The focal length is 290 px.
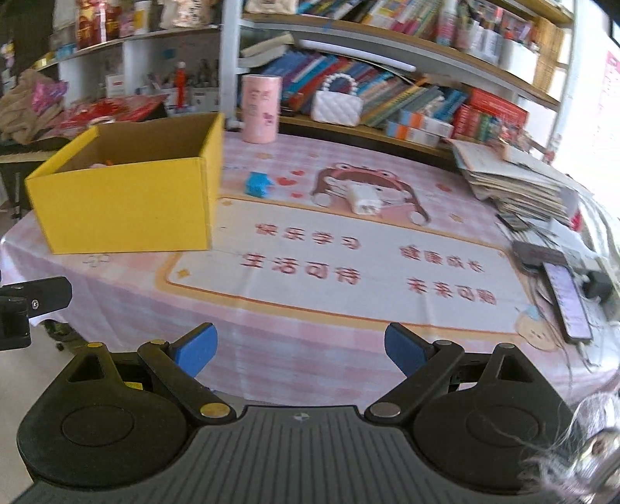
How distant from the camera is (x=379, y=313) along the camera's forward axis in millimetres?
293

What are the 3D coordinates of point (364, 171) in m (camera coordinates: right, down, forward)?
(0.137, -0.180, 0.579)

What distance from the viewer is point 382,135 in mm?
700

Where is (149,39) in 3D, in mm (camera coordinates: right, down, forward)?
(-537, -782, 711)

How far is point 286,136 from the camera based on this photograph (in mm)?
697

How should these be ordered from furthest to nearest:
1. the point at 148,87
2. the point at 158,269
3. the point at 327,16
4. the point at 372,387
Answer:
the point at 148,87
the point at 327,16
the point at 158,269
the point at 372,387

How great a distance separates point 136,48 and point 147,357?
42.81 inches

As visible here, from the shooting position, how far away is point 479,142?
0.732 m

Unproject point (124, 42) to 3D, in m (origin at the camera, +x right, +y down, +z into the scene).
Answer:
(-0.574, -0.708, 0.619)

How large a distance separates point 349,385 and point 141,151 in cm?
47.6

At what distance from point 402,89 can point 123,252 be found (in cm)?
76.1

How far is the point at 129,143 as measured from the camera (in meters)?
0.409

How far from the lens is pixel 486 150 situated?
561 mm

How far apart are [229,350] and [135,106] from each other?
78.0 cm

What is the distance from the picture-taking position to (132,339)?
1.096ft

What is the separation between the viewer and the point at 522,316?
304 mm

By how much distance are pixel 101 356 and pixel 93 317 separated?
35.4 centimetres

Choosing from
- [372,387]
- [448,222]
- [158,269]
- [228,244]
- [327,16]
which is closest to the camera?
[372,387]

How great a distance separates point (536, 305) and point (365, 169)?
1.417ft

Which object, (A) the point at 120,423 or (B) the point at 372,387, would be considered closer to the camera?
(A) the point at 120,423

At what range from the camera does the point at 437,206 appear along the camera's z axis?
50.3 cm

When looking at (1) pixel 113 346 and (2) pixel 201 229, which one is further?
(1) pixel 113 346

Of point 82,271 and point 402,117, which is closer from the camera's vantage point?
point 82,271
